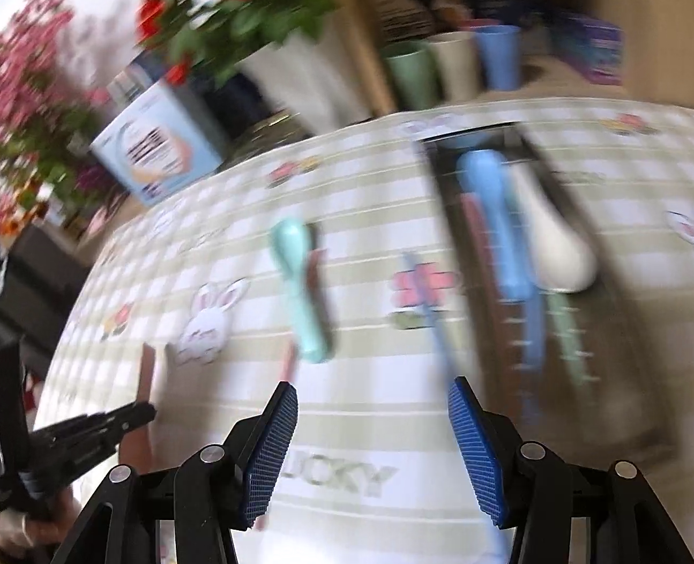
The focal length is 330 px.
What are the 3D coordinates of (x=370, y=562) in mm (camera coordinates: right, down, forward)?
(10, 153, 134)

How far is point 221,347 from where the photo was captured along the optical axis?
0.896ft

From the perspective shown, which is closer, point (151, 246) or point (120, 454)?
point (120, 454)

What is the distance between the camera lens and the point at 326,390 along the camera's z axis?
0.212m

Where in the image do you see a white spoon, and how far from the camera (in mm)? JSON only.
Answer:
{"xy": [552, 237], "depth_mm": 185}

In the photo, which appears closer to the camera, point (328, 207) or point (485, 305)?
point (485, 305)

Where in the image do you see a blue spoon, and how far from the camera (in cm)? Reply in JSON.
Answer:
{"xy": [493, 216], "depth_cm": 22.3}

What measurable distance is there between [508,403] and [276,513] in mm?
159

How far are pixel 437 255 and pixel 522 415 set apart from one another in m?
0.131

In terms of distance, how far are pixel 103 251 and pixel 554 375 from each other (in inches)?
33.18

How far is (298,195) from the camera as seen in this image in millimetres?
368

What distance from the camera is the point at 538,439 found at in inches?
5.58

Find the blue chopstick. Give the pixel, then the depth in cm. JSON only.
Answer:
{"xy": [438, 323], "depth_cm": 20.9}

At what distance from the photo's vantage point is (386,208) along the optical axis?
29.6 centimetres

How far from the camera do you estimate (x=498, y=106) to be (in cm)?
34.9

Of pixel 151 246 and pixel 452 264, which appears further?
pixel 151 246

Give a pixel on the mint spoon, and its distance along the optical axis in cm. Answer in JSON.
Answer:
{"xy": [300, 286], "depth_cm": 25.2}

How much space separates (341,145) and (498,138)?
0.687ft

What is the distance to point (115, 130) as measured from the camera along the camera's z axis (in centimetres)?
52.9

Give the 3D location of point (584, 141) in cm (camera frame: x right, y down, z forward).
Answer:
(24.4, -15.5, 26.0)

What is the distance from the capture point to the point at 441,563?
4.75 inches

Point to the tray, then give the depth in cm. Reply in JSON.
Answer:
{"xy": [448, 205], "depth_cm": 27.0}
